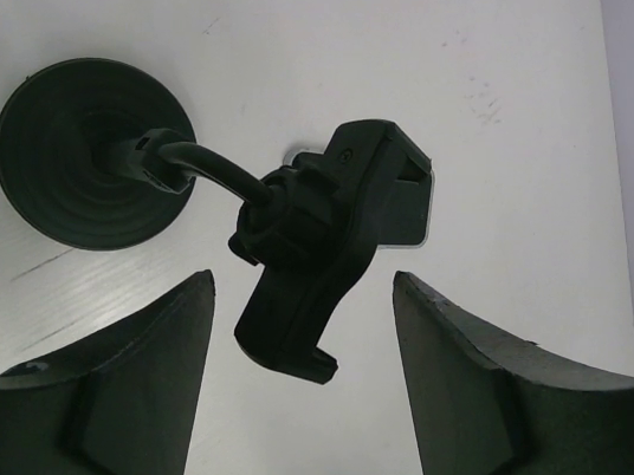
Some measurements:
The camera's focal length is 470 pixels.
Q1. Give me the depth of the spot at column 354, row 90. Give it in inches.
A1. Around 14.3 inches.

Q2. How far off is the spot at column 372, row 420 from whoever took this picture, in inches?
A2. Around 16.9 inches.

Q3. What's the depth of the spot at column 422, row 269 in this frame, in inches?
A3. Around 17.1 inches.

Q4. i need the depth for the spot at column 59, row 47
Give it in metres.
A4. Around 0.253 metres.

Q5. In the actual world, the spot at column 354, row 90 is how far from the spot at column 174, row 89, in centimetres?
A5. Around 14.2 centimetres.

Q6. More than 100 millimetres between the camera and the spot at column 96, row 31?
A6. Yes.

